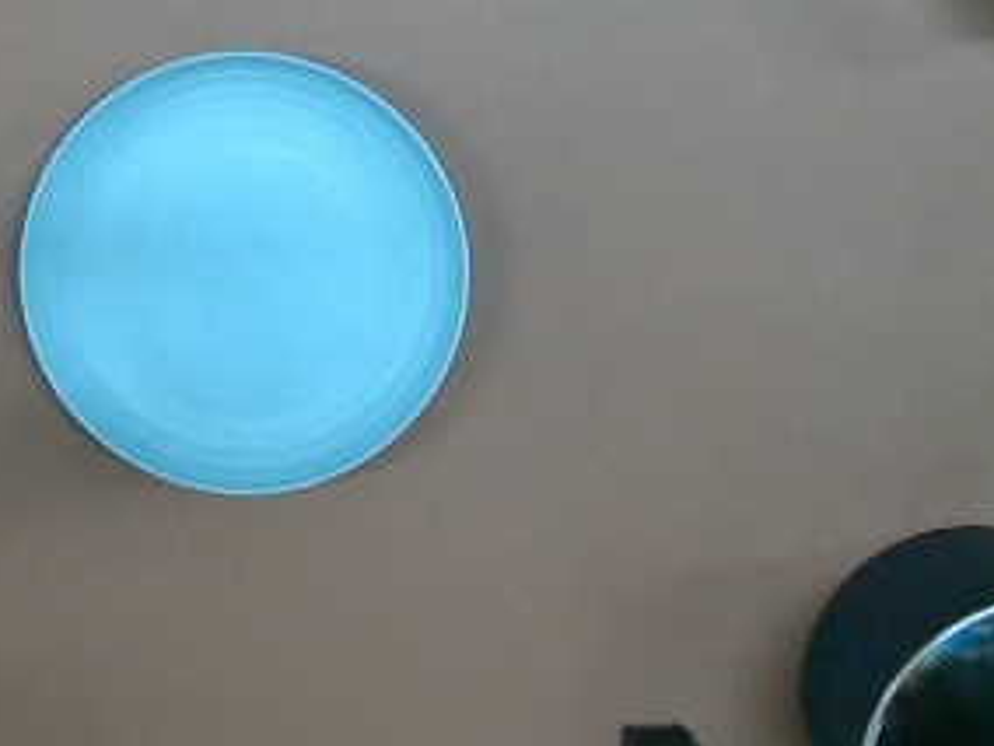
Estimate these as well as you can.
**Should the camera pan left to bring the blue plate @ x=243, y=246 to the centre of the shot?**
yes

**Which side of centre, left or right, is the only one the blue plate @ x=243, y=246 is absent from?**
right

